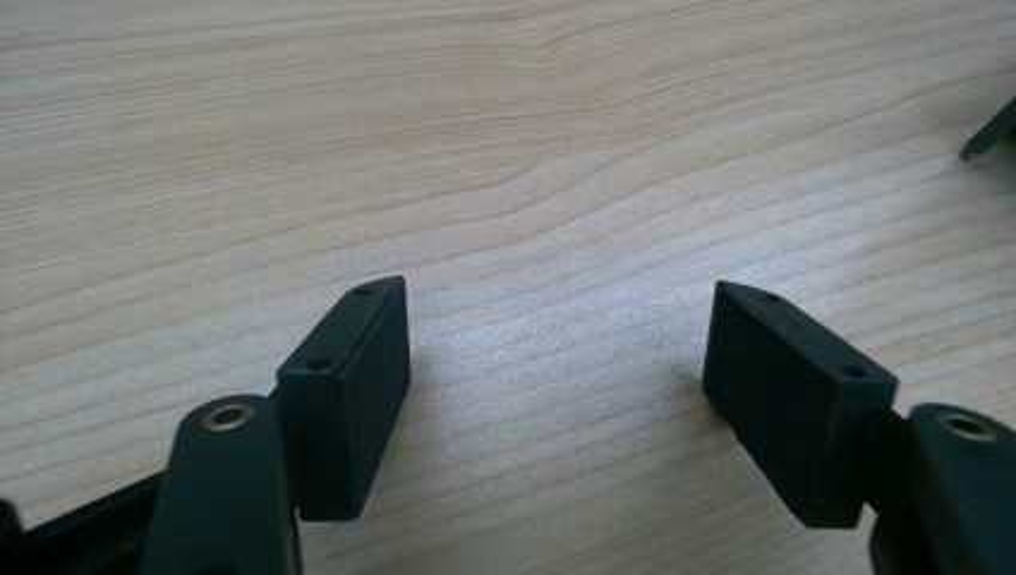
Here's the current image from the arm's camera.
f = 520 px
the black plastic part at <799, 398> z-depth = 0.080 meters
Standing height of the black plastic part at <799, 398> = 0.039 meters
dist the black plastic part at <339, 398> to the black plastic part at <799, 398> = 0.070 meters
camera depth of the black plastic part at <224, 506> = 0.059 meters
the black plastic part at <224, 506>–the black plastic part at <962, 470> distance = 0.086 meters
